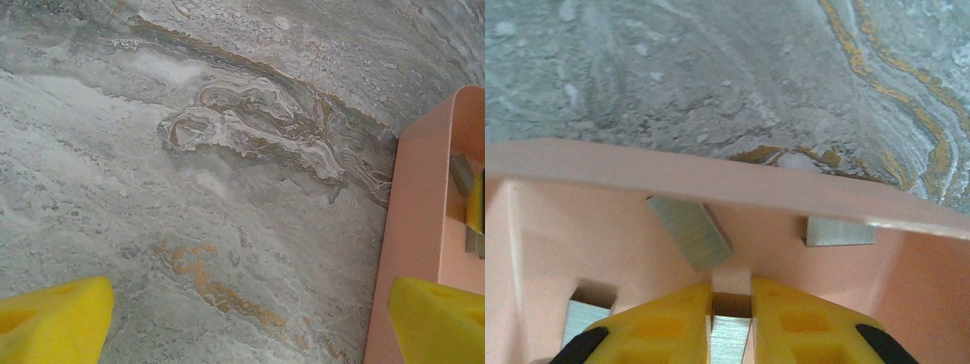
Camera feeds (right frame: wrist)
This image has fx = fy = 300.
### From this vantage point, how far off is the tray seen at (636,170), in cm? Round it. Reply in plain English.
The tray seen at (636,170) is at a depth of 6 centimeters.

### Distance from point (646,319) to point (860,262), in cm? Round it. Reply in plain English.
Going straight from point (860,262) to point (646,319) covers 6 centimeters.

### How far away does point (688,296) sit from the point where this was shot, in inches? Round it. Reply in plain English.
The depth of point (688,296) is 3 inches.

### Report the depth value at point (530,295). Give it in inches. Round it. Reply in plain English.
Point (530,295) appears at a camera distance of 4 inches.

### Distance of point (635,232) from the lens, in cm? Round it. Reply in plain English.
Looking through the camera, point (635,232) is about 9 centimeters away.

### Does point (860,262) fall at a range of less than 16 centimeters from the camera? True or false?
True.

